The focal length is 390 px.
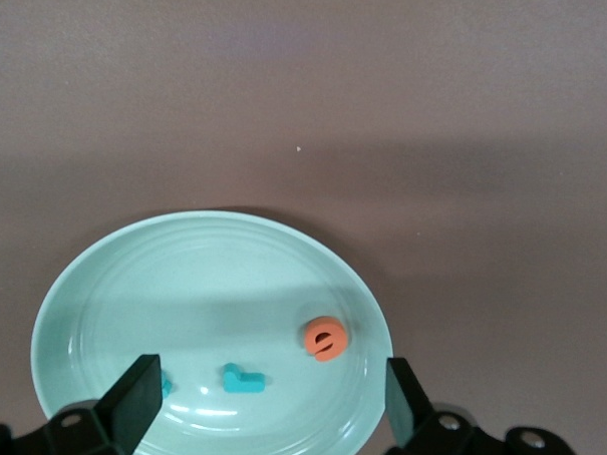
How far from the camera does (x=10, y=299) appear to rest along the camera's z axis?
226mm

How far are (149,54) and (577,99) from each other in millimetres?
221

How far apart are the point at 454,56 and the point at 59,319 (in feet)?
0.815

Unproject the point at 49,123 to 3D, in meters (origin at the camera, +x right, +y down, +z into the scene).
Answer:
(-0.130, -0.053, 0.196)

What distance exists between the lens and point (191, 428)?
0.254 m

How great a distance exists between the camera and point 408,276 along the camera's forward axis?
0.231 metres

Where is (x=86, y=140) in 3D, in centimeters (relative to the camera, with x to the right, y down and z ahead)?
(-11.3, -4.5, 20.0)

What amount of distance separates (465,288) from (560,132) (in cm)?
10.1

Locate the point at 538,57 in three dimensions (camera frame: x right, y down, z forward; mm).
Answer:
(119, -86, 195)

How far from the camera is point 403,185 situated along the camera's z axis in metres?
0.214

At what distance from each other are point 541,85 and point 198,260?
0.205 m

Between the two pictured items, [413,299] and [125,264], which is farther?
[413,299]

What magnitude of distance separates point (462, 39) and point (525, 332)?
181 mm

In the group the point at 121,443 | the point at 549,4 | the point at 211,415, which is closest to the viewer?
the point at 121,443

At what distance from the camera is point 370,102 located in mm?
199

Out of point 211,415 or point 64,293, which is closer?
point 64,293

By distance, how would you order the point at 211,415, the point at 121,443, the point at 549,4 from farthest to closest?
the point at 211,415 > the point at 549,4 > the point at 121,443

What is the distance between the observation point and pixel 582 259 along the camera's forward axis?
23.2 cm

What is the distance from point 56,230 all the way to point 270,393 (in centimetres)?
16.0

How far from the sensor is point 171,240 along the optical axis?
209 millimetres

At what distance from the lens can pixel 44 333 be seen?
0.204m

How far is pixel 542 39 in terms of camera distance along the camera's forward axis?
19.2 centimetres

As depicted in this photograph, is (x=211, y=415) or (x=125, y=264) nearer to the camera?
(x=125, y=264)
